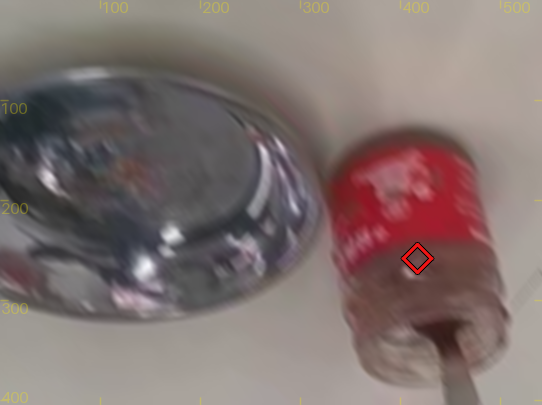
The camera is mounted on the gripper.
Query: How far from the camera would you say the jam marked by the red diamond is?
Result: Maybe 0.299 meters.
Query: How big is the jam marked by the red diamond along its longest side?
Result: I make the jam marked by the red diamond about 0.086 meters.
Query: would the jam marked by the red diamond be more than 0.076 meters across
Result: no
